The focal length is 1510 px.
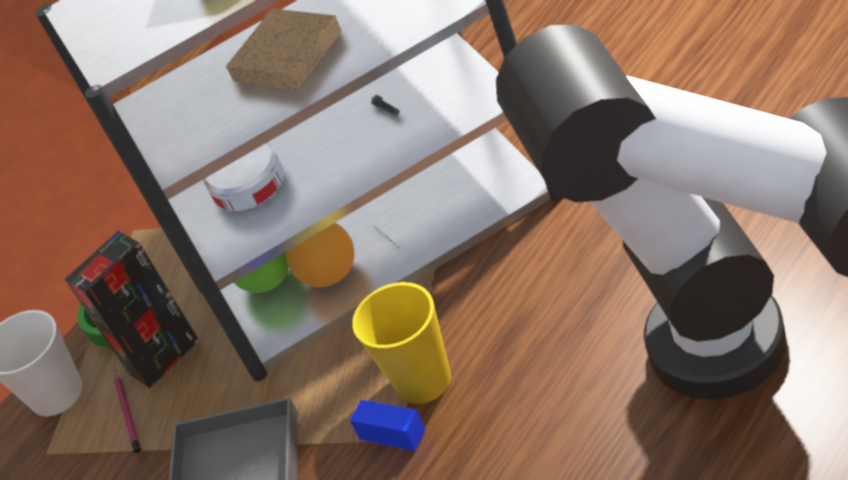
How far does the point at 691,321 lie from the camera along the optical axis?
140.0cm

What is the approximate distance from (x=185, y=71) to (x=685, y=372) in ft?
2.01

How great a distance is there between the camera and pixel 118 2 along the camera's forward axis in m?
1.48

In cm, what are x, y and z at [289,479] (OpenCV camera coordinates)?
(-13.7, 24.3, 153.6)

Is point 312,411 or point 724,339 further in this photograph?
point 312,411

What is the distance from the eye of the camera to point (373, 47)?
1.54 meters

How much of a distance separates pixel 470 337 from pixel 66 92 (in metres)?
2.43

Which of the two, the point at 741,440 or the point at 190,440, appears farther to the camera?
the point at 190,440

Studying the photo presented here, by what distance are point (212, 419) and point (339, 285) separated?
215mm

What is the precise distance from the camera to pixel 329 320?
1.69 m

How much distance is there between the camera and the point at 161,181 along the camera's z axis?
58.76 inches

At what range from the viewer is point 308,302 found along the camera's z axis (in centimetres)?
171.4

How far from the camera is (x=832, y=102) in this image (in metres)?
1.25

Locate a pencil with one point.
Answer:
[127, 413]

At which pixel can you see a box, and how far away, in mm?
(284, 49), 1546 mm

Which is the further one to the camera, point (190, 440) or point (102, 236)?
point (102, 236)

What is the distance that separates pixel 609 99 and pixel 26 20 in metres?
3.19

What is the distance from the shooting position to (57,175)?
140.84 inches

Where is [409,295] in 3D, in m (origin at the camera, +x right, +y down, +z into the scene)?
(-0.015, 0.057, 1.560)
